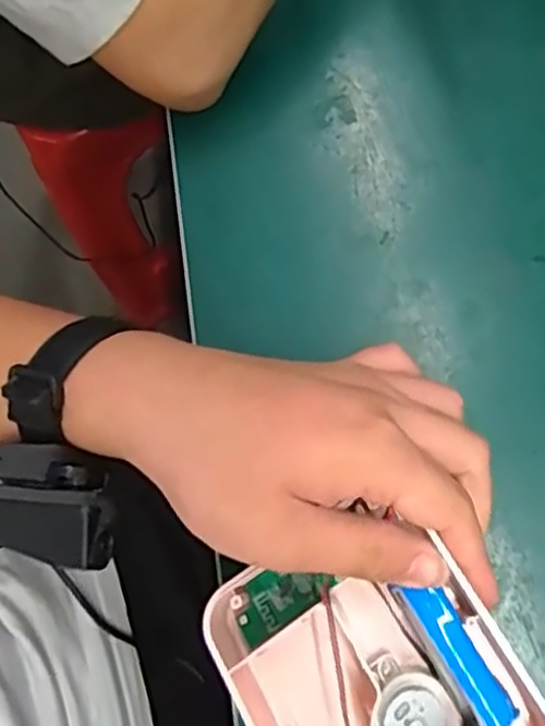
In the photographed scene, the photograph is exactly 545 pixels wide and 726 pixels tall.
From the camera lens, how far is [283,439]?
0.889 ft

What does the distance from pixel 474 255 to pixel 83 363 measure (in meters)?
0.20

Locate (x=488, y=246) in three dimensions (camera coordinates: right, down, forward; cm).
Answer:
(12.1, -6.4, 36.0)

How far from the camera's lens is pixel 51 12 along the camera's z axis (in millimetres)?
335

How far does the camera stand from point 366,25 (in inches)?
16.04

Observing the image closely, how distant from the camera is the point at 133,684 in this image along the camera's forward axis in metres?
0.46

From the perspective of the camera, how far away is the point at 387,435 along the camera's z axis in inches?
10.79

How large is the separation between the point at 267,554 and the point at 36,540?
90mm

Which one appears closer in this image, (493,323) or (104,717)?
(493,323)

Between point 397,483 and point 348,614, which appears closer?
point 397,483

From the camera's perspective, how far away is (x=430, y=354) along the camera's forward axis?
0.35 meters

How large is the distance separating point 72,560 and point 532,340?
233 millimetres

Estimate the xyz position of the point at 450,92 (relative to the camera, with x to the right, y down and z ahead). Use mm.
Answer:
(111, -169, 390)

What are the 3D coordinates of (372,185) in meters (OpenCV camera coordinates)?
(0.058, -0.102, 0.377)

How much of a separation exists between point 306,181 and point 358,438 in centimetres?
17.8

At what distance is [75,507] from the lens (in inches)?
11.48

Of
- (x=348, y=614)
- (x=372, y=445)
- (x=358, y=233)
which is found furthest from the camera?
(x=358, y=233)

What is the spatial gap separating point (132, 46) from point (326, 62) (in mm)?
123

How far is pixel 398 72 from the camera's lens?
1.295 feet

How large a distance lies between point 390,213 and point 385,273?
0.04 metres

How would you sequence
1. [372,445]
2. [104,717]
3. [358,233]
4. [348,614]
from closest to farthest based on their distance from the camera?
[372,445], [348,614], [358,233], [104,717]

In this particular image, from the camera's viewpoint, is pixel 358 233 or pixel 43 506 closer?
pixel 43 506

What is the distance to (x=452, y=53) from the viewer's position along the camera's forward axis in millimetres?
397
